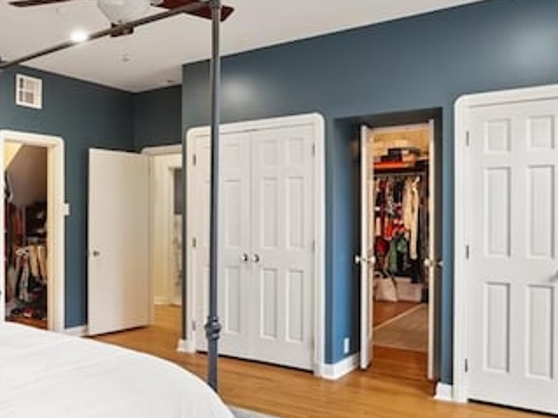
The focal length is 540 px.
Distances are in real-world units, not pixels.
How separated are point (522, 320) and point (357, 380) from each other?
1.25 metres

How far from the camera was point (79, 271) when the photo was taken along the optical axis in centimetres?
540

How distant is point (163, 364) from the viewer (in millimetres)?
1951

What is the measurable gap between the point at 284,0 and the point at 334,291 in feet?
7.33

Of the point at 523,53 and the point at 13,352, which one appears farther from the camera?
the point at 523,53

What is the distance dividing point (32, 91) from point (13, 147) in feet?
5.10

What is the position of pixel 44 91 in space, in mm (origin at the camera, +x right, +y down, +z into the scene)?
(-2293, -1152, 5022)

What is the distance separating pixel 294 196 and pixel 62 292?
8.39 ft

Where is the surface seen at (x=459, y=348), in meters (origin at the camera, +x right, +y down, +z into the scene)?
(1.20, 0.97, 3.97)

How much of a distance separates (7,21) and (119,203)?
7.87 ft

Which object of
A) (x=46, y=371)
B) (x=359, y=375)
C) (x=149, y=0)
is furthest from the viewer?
(x=359, y=375)

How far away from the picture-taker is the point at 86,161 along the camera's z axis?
547 cm

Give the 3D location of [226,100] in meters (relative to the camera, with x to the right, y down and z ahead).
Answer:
(-0.49, -0.97, 4.86)

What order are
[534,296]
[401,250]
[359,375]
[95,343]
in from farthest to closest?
[401,250]
[359,375]
[534,296]
[95,343]

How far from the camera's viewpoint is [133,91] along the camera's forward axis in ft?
19.9

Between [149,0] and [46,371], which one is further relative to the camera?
[149,0]

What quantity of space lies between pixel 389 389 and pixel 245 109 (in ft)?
8.33

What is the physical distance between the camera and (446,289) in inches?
159

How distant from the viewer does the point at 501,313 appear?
3.91m

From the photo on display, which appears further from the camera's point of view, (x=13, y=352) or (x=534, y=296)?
(x=534, y=296)

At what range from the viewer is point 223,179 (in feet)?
15.9

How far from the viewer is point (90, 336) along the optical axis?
531cm

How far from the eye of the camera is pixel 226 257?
190 inches
